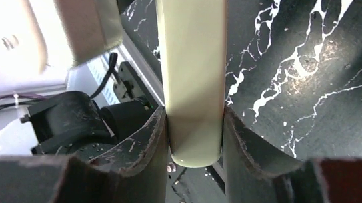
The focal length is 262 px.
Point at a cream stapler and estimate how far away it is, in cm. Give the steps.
Pixel: (190, 37)
Edge pixels: (159, 43), (226, 41)
Size in the image = √((226 - 159)² + (43 - 41)²) = 67 px
Actual size ≈ 3.0 cm
Distance = focal length × actual size / size in the image = 262 × 3.0 / 67 = 11.7 cm
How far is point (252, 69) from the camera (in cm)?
25.9
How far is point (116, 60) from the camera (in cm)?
44.7
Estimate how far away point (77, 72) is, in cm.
59.2
